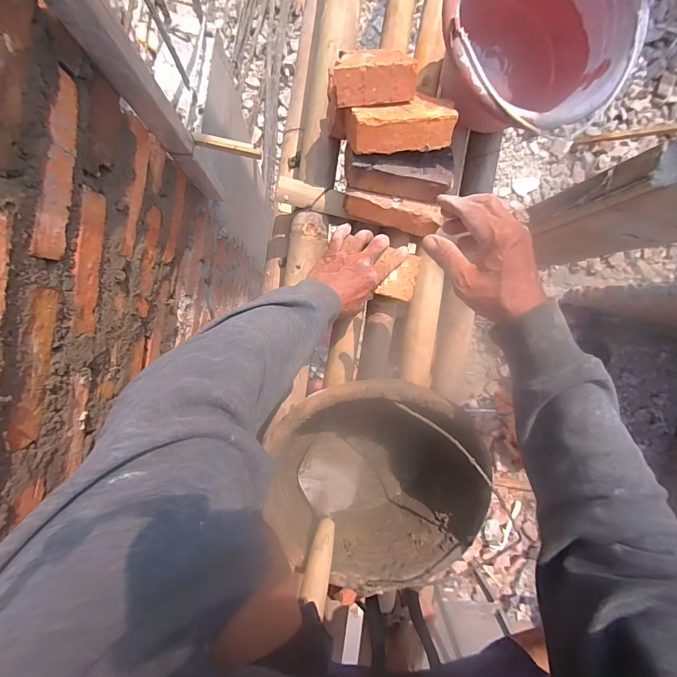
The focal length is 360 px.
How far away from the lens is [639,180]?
72.3 cm

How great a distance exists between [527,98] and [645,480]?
572 millimetres

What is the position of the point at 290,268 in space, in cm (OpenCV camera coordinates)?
(-7.5, -10.9, 55.7)

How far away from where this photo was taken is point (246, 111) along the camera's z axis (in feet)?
6.787

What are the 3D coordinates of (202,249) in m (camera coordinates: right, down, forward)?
(-0.265, -0.173, 0.698)

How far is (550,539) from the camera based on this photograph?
1.129 ft

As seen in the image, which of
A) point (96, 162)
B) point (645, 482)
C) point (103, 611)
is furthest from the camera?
point (96, 162)

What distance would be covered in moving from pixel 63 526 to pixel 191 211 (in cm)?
54.8

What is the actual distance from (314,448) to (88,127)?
457 millimetres

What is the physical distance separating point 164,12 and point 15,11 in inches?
16.72

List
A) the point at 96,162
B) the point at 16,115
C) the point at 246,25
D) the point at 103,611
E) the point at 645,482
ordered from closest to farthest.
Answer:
the point at 103,611
the point at 16,115
the point at 645,482
the point at 96,162
the point at 246,25

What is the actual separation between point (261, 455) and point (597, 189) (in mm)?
975

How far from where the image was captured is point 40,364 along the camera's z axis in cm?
31.1

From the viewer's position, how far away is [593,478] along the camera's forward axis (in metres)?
0.306

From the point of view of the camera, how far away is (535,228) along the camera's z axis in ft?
3.304

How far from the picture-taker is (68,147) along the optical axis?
0.307m

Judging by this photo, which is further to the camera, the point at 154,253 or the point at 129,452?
the point at 154,253

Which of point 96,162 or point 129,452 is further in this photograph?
point 96,162

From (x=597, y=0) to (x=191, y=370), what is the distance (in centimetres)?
64.5

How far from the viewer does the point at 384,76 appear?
1.394 feet

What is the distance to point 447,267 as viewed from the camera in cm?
35.5

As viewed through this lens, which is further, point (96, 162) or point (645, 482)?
point (96, 162)

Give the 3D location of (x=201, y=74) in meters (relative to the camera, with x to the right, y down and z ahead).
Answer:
(-0.219, -0.422, 0.573)
